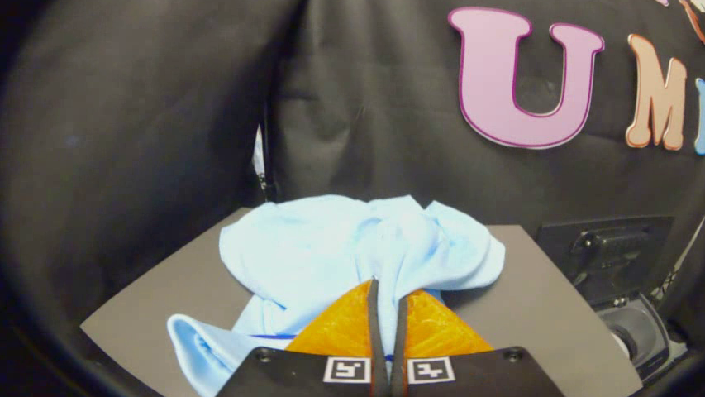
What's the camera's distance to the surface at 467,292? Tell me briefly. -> About 19.2 cm from the camera.
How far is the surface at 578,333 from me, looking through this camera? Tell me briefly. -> 11.5 cm, roughly.
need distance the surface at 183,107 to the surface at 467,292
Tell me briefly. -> 33.9 cm or so.
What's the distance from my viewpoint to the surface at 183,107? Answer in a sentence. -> It's 23.3 cm away.
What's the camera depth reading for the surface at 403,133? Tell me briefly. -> Close to 47.3 cm.
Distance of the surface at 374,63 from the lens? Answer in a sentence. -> I'd say 41.6 cm.
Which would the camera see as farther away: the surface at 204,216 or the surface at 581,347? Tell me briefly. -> Looks like the surface at 204,216.
